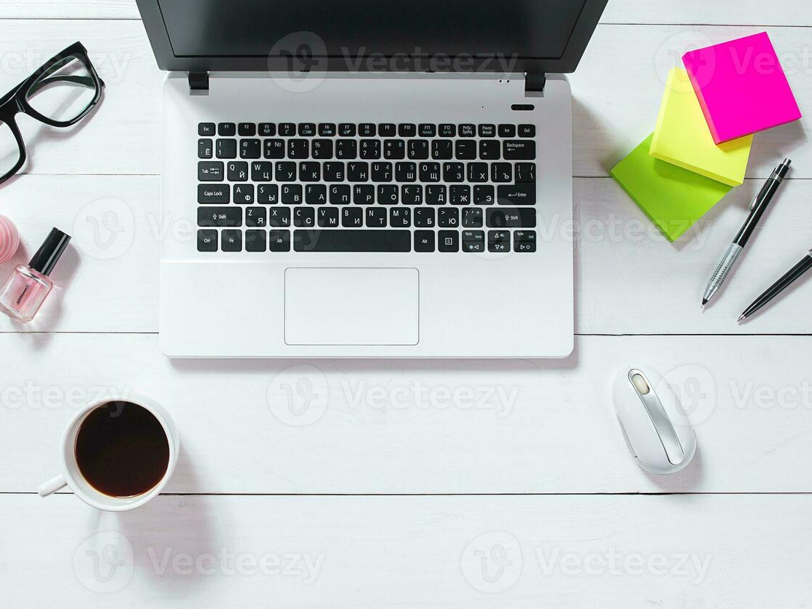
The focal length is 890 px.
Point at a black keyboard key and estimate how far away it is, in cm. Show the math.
Location: (352, 241)
Endpoints: (292, 241), (410, 241)
Apparent size = 410 - 292 = 118 px
Actual size: about 9.6 cm
Depth = focal length * actual size / apparent size = 890 * 9.6 / 118 = 72.4 cm
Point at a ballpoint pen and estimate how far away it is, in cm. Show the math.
Location: (746, 230)
Endpoints: (702, 305), (786, 158)
Apparent size = sqrt((786 - 702)^2 + (305 - 158)^2) = 169 px
Actual size: about 14.4 cm
Depth = focal length * actual size / apparent size = 890 * 14.4 / 169 = 75.8 cm
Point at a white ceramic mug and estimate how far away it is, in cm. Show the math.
Location: (87, 486)
Endpoints: (40, 497), (172, 424)
Apparent size = sqrt((172 - 40)^2 + (497 - 424)^2) = 151 px
Actual size: about 11.6 cm
Depth = focal length * actual size / apparent size = 890 * 11.6 / 151 = 68.4 cm
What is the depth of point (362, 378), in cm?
75.6
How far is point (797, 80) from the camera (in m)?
0.782
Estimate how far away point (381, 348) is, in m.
0.732
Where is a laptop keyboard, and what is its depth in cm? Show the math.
Location: (366, 187)
Endpoints: (199, 187), (534, 187)
Apparent size = 534 - 199 = 335 px
Actual size: about 27.3 cm
Depth = focal length * actual size / apparent size = 890 * 27.3 / 335 = 72.5 cm
